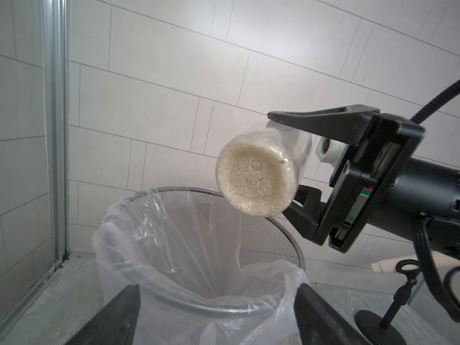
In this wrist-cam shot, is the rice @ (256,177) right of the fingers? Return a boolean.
True
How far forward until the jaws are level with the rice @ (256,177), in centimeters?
About 6.4 centimeters, forward only.
